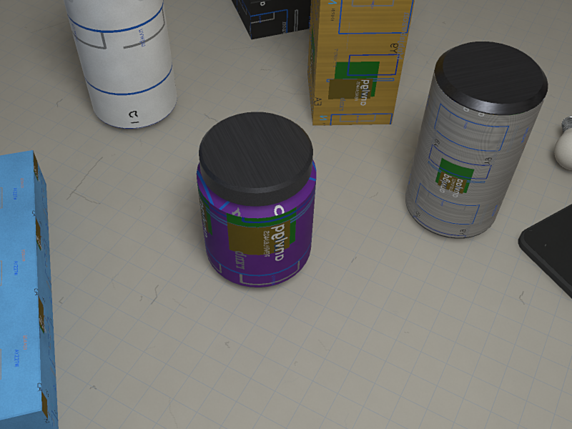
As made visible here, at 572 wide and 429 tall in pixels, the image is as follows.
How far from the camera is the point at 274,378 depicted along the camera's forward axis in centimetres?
39.4

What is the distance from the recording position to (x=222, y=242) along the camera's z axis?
40.2 centimetres

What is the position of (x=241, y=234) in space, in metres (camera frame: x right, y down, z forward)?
(-0.026, 0.012, 0.387)

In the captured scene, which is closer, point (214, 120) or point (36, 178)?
point (36, 178)

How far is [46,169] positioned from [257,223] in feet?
0.68

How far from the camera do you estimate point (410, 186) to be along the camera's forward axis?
46.3 centimetres

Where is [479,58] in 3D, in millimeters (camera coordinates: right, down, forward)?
(116, -93, 396)

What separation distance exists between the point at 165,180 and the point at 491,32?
34.1 centimetres

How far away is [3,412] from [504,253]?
326mm

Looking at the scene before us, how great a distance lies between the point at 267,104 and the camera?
551 millimetres

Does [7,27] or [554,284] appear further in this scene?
[7,27]

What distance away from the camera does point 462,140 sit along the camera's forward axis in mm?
392

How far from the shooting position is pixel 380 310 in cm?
42.5

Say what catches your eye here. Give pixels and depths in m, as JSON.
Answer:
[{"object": "jar", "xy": [257, 197], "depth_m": 0.365}]

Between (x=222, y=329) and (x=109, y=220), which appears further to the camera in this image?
(x=109, y=220)

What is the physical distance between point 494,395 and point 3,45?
1.643 feet

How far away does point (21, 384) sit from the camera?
35.0 cm

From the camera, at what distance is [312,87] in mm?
524
